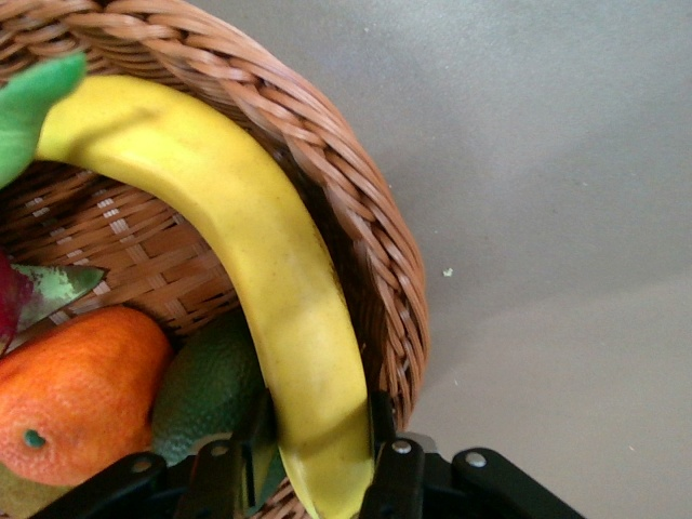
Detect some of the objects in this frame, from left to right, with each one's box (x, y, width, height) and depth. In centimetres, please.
- brown wicker basket: [0, 0, 429, 428]; 18.9 cm
- green plastic pepper: [0, 53, 86, 135]; 11.1 cm
- green avocado: [151, 309, 134, 197]; 15.6 cm

